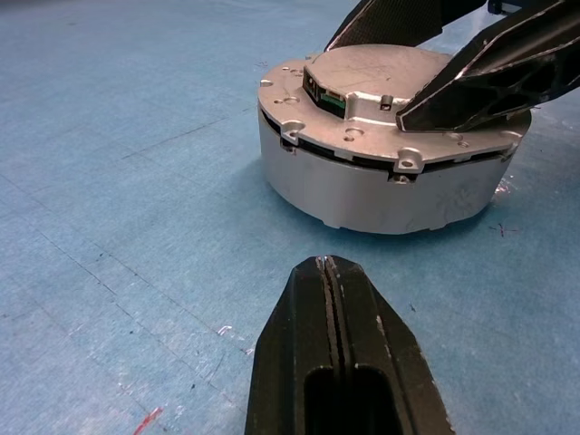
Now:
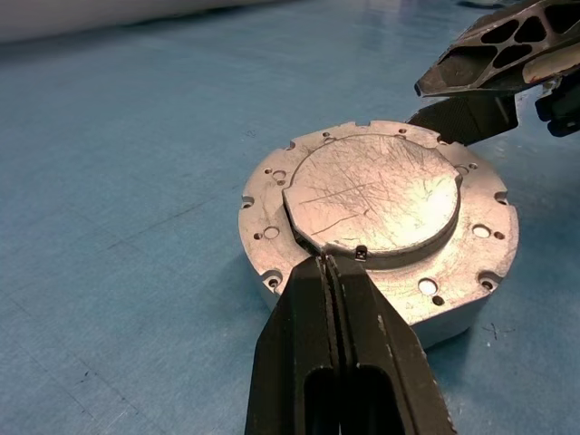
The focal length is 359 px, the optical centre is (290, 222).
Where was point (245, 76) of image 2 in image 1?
[258, 17]
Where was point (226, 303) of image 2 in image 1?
[234, 202]
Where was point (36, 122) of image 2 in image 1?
[51, 57]
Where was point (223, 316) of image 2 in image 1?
[231, 213]
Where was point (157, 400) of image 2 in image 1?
[167, 276]
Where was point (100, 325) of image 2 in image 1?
[114, 218]
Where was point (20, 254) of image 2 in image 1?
[39, 162]
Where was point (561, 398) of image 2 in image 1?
[563, 283]
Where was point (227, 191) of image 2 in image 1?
[237, 113]
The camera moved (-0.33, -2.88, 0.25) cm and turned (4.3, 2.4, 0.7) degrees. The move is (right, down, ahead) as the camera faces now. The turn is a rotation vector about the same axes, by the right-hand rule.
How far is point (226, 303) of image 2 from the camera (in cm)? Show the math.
Match in image 1: (234, 202)
Lens distortion: small
Without the rotation = (234, 202) rotated by (-4.3, -2.4, -0.7) degrees = (218, 230)
Parallax in y = 230 - 303 = -73 px
Pixels from centre = 230 - 222 = 8 px
Depth = (focal length * move down - pixels from centre * move ahead) / parallax = (359 * (-2.88) - 8 * 0.25) / (-73) = (-1033.92 - 2) / (-73) = -1035.92 / (-73) = 14.2 cm
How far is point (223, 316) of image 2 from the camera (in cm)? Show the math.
Match in image 1: (231, 213)
Lens distortion: small
Without the rotation = (231, 213) rotated by (-4.3, -2.4, -0.7) degrees = (215, 241)
Parallax in y = 241 - 316 = -75 px
Pixels from centre = 241 - 222 = 19 px
Depth = (focal length * move down - pixels from centre * move ahead) / parallax = (359 * (-2.88) - 19 * 0.25) / (-75) = (-1033.92 - 4.75) / (-75) = -1038.67 / (-75) = 13.8 cm
